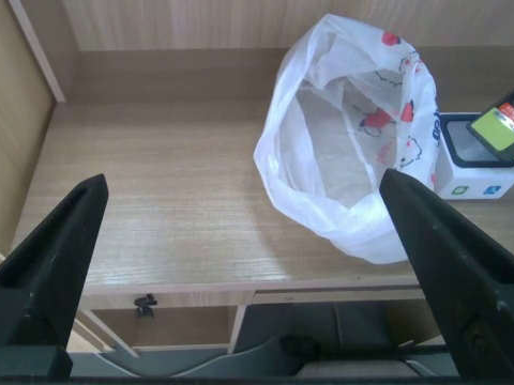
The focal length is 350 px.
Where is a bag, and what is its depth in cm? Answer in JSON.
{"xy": [351, 123], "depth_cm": 57.2}
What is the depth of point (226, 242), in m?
0.455
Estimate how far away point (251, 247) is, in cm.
45.3
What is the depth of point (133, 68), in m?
0.651
